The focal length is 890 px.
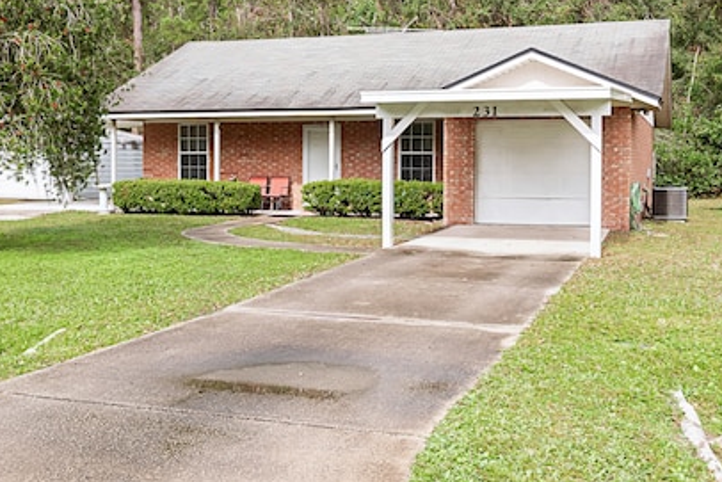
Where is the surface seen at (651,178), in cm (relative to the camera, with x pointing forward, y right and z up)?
(2308, 733, 160)

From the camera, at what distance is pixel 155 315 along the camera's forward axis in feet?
28.4

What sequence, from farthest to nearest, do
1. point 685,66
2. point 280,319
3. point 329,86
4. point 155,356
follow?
point 685,66 > point 329,86 > point 280,319 > point 155,356

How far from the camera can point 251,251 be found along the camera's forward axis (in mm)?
13777

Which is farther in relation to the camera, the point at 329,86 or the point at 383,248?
the point at 329,86

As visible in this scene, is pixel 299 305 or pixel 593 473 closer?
pixel 593 473

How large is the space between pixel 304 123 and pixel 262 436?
17208 millimetres

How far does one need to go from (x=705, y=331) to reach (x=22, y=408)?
5699mm

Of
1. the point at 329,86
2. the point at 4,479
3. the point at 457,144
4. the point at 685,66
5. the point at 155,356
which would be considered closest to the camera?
the point at 4,479

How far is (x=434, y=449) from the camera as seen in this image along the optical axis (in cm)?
487

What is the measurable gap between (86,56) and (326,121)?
886 cm

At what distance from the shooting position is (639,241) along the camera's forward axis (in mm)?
15465

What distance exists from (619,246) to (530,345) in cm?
784

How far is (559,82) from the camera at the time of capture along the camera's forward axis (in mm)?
16071

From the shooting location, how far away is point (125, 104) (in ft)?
72.9

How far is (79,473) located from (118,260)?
863 centimetres

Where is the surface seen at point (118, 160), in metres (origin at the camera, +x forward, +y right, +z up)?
(29.22, -8.17, 2.68)

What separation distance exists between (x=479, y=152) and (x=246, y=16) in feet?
91.1

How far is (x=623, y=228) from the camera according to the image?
17295 millimetres

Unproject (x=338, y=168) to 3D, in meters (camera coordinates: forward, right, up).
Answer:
(21.13, -0.54, 1.74)

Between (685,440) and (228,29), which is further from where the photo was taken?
(228,29)

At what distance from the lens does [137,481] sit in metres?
4.37

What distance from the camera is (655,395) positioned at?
6034 mm
